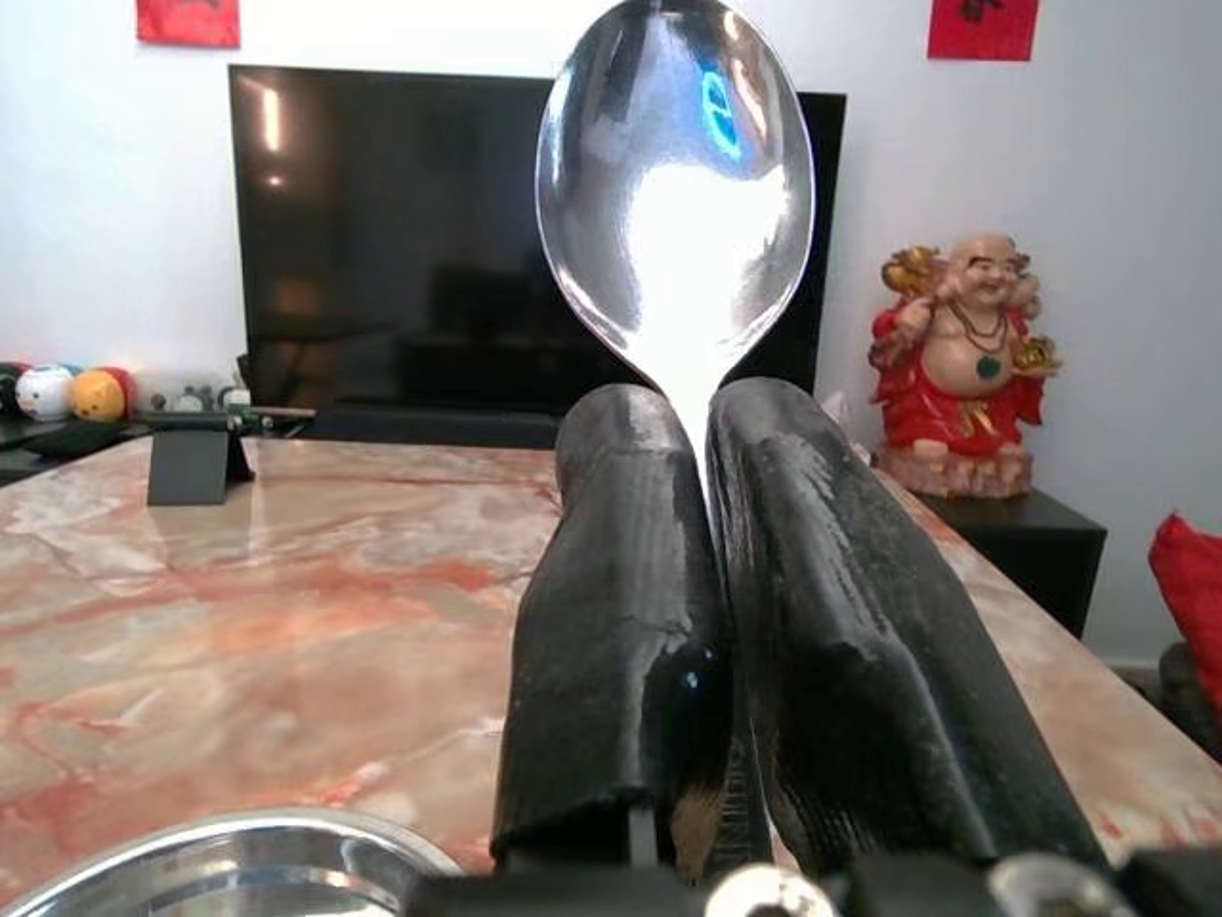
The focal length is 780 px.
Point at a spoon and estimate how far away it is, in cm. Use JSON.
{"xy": [673, 167], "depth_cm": 11.0}
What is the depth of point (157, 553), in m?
0.586
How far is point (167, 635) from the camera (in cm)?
46.2
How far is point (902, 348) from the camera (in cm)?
137.3
